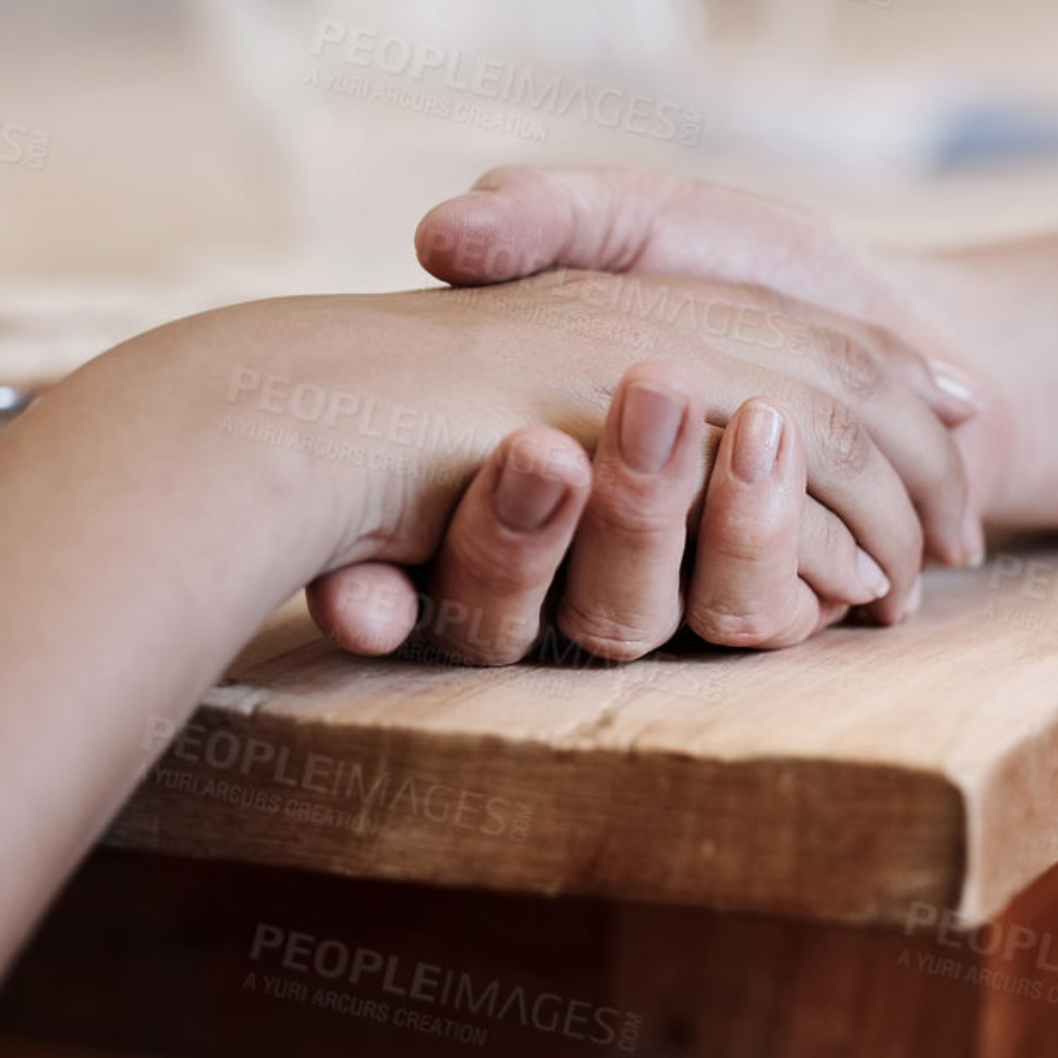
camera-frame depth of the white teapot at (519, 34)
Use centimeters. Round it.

106 centimeters

